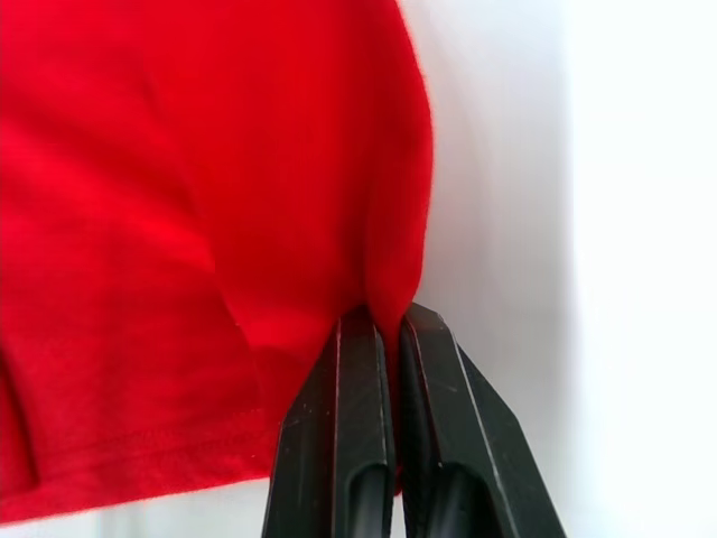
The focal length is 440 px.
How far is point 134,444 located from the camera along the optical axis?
11.1 cm

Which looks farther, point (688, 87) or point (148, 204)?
point (148, 204)

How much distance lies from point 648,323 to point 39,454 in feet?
0.503

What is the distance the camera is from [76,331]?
0.115 m

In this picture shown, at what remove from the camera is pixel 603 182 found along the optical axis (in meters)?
0.085

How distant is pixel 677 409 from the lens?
0.083 meters

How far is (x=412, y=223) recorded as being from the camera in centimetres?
8.7

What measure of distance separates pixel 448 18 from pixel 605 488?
99 mm

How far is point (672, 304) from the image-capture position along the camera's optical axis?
0.271 feet

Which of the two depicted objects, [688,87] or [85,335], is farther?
[85,335]

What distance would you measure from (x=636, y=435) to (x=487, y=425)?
4.5 centimetres

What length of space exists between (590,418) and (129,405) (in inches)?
4.29

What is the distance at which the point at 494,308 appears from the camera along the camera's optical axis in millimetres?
90

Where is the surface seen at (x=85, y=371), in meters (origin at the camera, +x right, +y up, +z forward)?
(-0.072, -0.028, 0.116)

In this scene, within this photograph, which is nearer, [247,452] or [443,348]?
[443,348]

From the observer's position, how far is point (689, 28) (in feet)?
0.261

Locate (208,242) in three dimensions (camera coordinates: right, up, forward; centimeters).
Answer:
(-3.4, 0.5, 10.1)

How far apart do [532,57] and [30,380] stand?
0.143 metres

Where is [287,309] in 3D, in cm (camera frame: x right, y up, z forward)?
(-1.5, -1.0, 9.5)

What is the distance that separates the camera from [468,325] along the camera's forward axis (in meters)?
0.091

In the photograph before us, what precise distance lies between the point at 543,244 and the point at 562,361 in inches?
0.94
